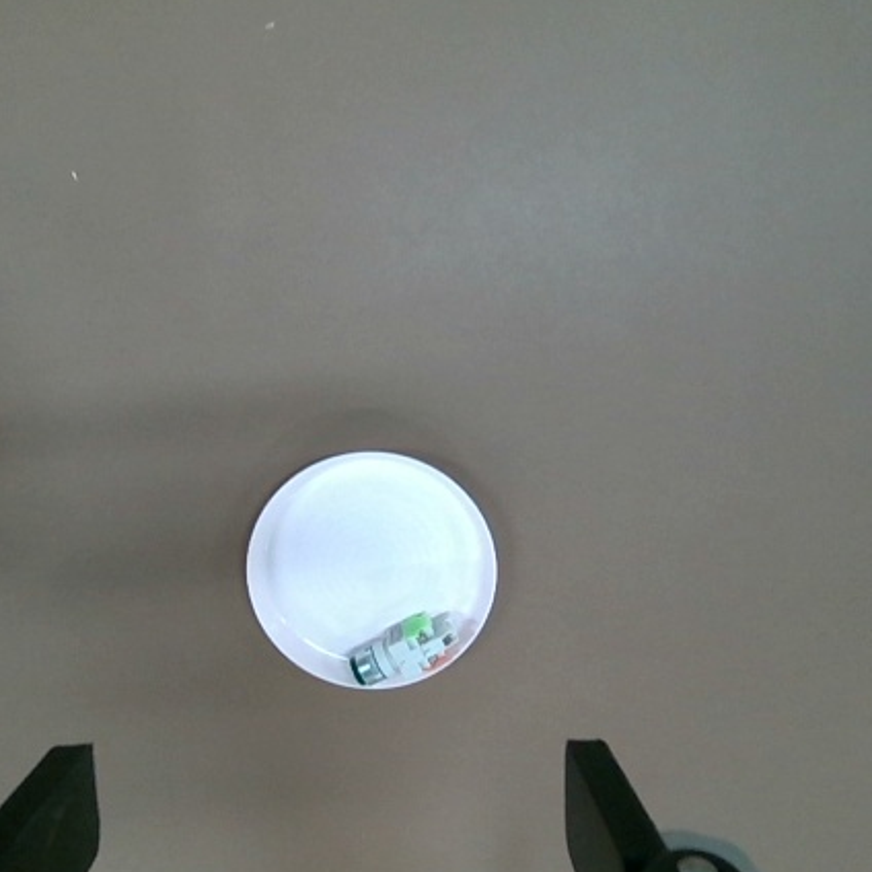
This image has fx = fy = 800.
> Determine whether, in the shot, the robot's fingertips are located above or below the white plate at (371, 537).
The robot's fingertips appear below the white plate at (371, 537) in the shot.
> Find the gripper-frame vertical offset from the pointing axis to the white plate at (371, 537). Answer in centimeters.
It's 4.2 centimeters down in the gripper's frame.
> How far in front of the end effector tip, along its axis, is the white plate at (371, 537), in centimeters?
Around 42.8 centimeters to go.
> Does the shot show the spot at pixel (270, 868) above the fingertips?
No.
